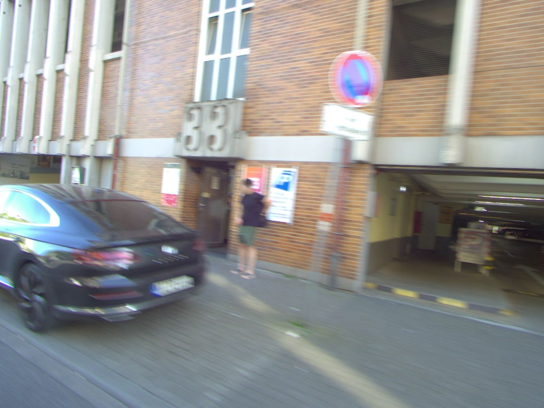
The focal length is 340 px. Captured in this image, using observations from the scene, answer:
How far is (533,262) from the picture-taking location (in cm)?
1526

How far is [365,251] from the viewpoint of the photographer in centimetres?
603

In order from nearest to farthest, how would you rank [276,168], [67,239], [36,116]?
[67,239]
[276,168]
[36,116]

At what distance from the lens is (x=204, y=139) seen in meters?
7.27

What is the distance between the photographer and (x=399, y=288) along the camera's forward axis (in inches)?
235

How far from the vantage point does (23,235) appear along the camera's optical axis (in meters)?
3.34

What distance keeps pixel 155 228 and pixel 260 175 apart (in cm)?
348

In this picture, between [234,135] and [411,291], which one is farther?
[234,135]

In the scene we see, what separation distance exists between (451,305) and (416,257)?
6.12 m

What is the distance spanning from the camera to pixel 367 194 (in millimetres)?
5828

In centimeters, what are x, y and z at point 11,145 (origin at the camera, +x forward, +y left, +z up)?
(1228, 983, 214)

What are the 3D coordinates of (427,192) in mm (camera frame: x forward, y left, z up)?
(12270, -5546, 393)

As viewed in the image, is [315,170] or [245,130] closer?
[315,170]

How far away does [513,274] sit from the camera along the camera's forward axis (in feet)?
34.0

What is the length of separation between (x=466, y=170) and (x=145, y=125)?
23.7 ft

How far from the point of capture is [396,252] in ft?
35.2

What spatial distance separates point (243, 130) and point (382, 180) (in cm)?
336

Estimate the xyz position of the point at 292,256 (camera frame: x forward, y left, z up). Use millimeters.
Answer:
(6357, -384, -961)

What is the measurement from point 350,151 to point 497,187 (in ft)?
15.9

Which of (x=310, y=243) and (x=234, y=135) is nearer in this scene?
(x=310, y=243)

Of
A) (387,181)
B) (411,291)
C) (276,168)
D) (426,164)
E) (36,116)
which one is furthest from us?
(36,116)

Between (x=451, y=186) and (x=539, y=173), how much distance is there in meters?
3.80

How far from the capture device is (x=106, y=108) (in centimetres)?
971
